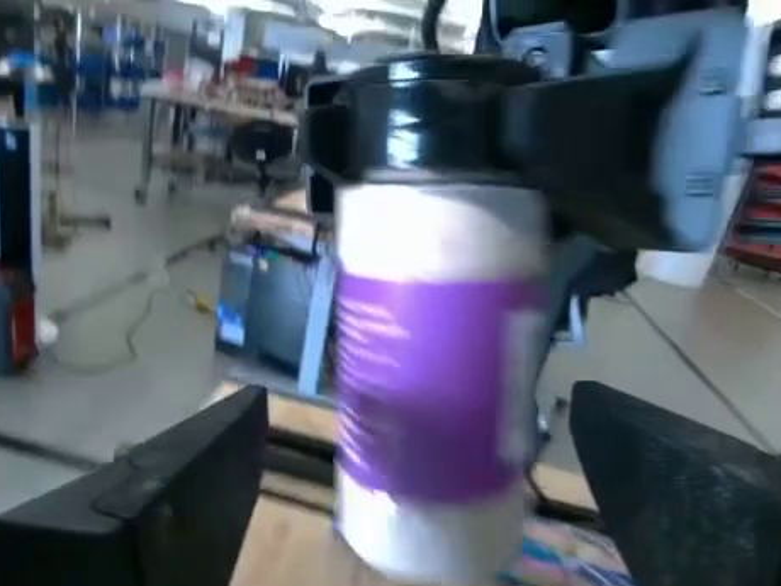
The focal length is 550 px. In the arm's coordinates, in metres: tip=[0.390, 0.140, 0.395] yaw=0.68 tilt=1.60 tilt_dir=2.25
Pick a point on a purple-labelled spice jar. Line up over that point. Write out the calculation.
Purple-labelled spice jar: pixel (442, 367)
Going straight down, the gripper lands at: (397, 478)
Offset right in the picture ≈ 0.005 m
Offset up in the picture ≈ 0.006 m
Picture right, in the arm's axes = (cos(yaw), sin(yaw)) = (cos(0.68), sin(0.68)) = (0.778, 0.629)
Picture up, in the arm's axes = (-sin(yaw), cos(yaw)) = (-0.629, 0.778)
Move = offset right · picture right + offset up · picture up = 0.005 · (0.778, 0.629) + 0.006 · (-0.629, 0.778) = (0.000, 0.008) m
Target = tip + move = (0.390, 0.140) + (0.000, 0.008) = (0.390, 0.148) m
Length of the move = √(0.000² + 0.008²) = 0.008 m
Lined up already (within 0.02 m)? 0.008 < 0.02, so yes
